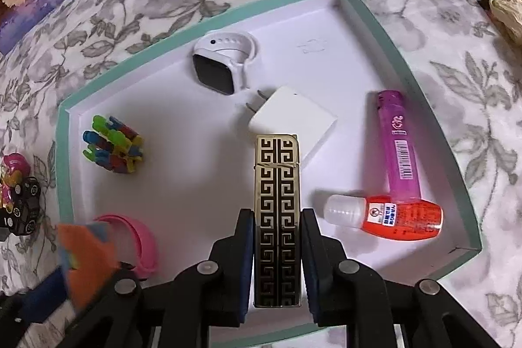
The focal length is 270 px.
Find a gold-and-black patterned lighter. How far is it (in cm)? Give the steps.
Pixel: (278, 237)
Endpoints: (255, 220), (298, 220)
Span in the image = 298 − 255 = 43 px
Physical span ≈ 1.9 cm
Distance from the camera = focal length × physical span ÷ span in the image = 270 × 1.9 ÷ 43 = 11.9 cm
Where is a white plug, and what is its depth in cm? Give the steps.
Pixel: (287, 111)
Endpoints: (263, 104), (321, 143)
Span in the image = √((321 − 263)² + (143 − 104)²) = 70 px
Physical span ≈ 4.4 cm
Distance from the camera = focal length × physical span ÷ span in the image = 270 × 4.4 ÷ 70 = 17.0 cm
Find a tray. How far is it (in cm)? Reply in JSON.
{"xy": [324, 46], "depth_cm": 20.3}
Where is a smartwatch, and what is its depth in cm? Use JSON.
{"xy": [224, 57], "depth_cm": 17.3}
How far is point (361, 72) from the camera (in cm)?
19.3
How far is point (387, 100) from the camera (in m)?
0.170
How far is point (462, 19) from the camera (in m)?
0.197
